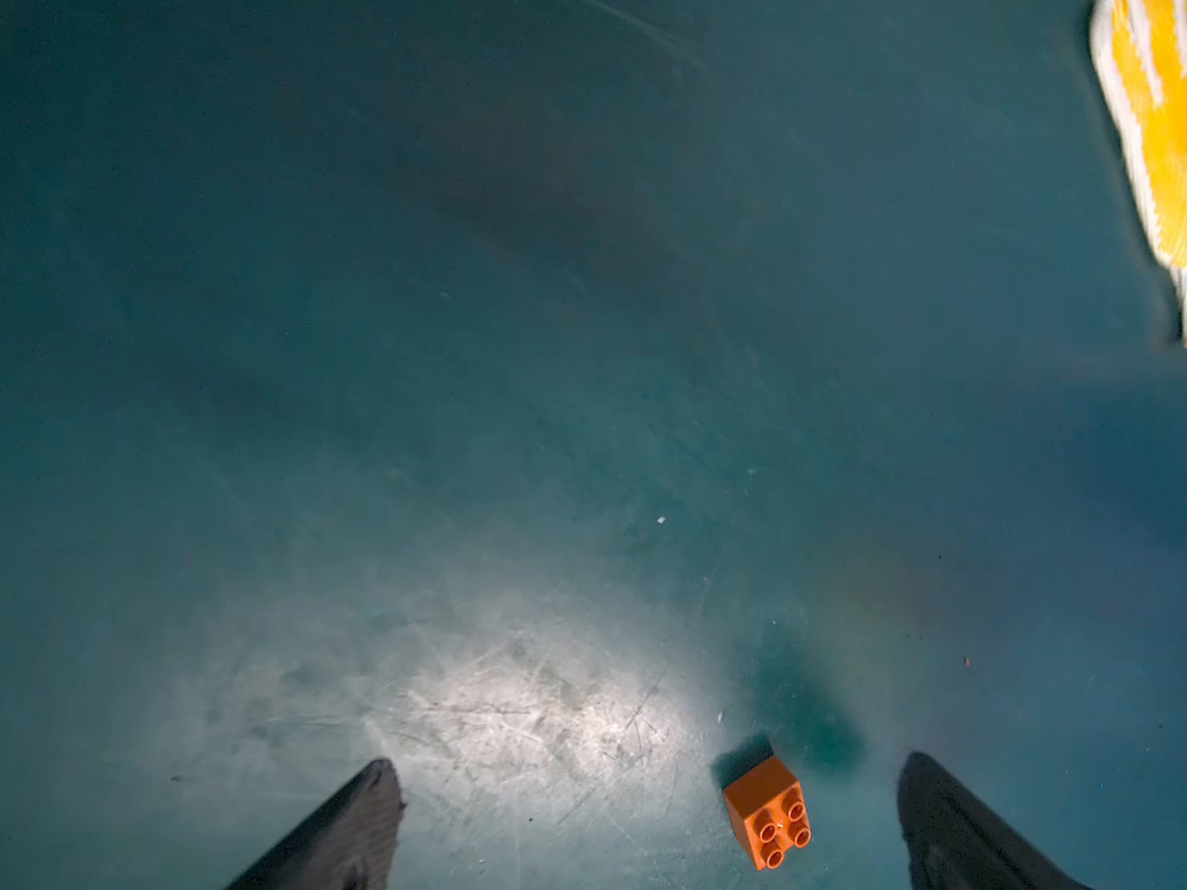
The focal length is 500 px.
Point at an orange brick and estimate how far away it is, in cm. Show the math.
Pixel: (767, 811)
Opposite edges: (736, 837), (802, 790)
Apparent span = sqrt((802 - 736)^2 + (837 - 790)^2) = 81 px
Actual span: about 3.7 cm
Distance = focal length * actual span / apparent span = 500 * 3.7 / 81 = 22.8 cm
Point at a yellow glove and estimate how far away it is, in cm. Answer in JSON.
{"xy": [1185, 154], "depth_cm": 26.6}
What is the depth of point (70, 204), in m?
0.12
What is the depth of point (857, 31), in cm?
19.4
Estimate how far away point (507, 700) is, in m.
0.19
